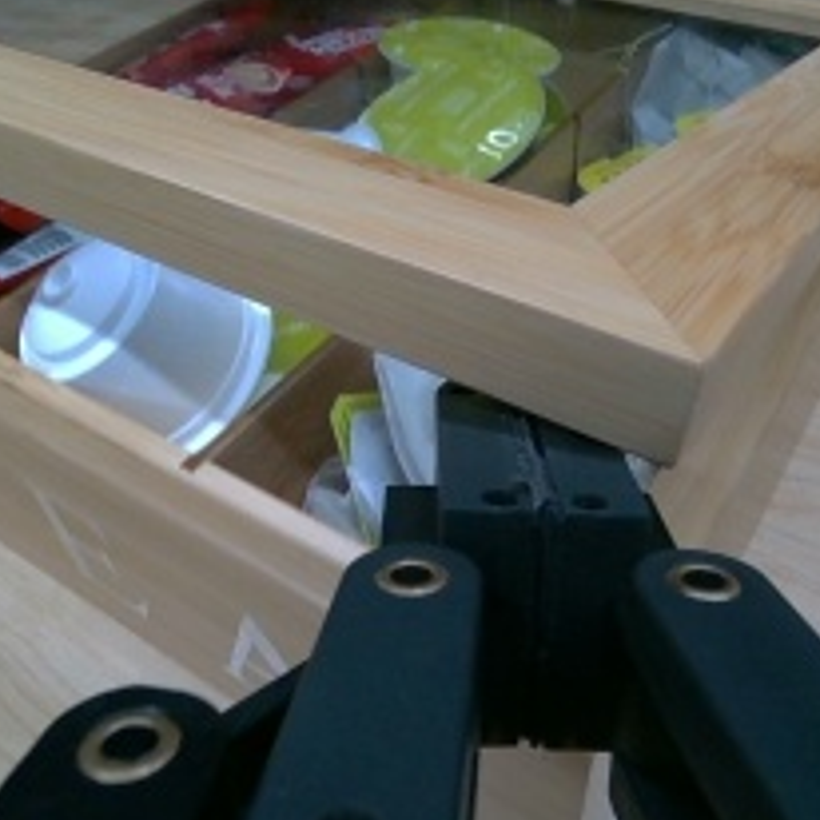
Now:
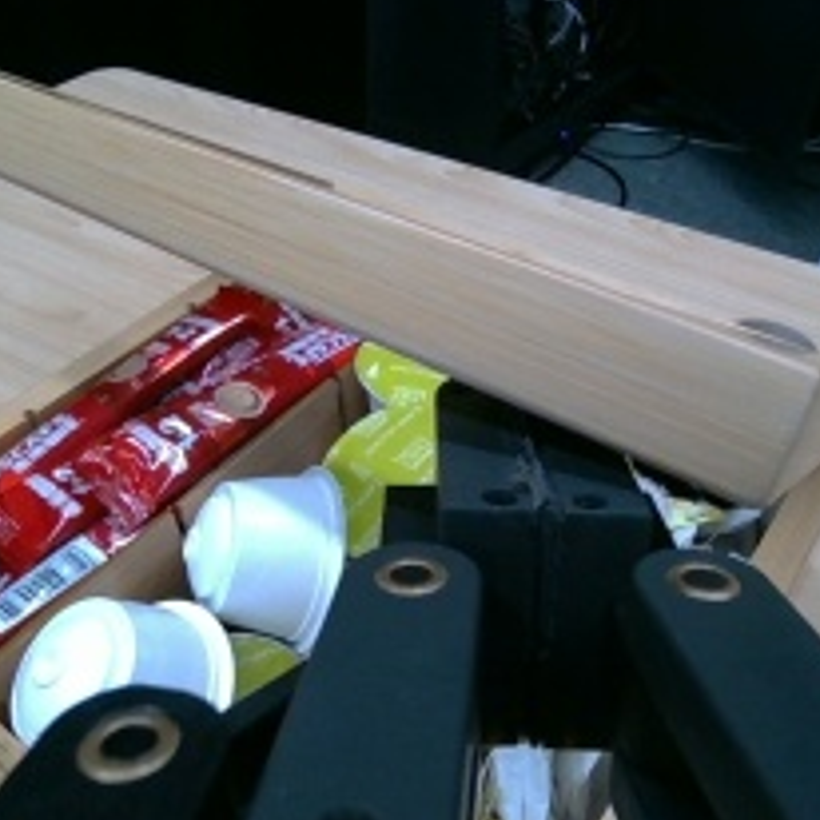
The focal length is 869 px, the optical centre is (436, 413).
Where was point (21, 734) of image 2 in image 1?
[28, 357]
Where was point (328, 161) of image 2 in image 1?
out of view
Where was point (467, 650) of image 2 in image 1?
on the gripper
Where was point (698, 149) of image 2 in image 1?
hidden
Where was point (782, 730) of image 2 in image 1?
on the gripper
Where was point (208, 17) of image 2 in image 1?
out of view
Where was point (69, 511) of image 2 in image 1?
hidden
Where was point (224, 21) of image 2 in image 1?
out of view
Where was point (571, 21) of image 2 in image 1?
out of view
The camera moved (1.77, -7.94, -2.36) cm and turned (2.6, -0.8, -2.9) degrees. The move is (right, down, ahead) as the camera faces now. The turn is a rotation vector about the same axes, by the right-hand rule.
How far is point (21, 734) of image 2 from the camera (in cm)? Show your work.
In image 1: (28, 357)
Lens distortion: small
With the camera's turn undone = (28, 357) rotated by (-2.6, 0.8, 2.9) degrees = (46, 377)
Shift in y = 377 − 734 = -357 px
Pixels from centre = 377 − 413 = -36 px
Depth = (focal length × move down − pixels from centre × move ahead) ÷ shift = (869 × (-7.94) − (-36) × (-2.36)) ÷ (-357) = (-6899.86 − 84.96) ÷ (-357) = -6984.82 ÷ (-357) = 19.6 cm
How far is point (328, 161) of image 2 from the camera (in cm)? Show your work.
In image 1: out of view, so can't triangulate
Estimated depth ≈ 55.0 cm
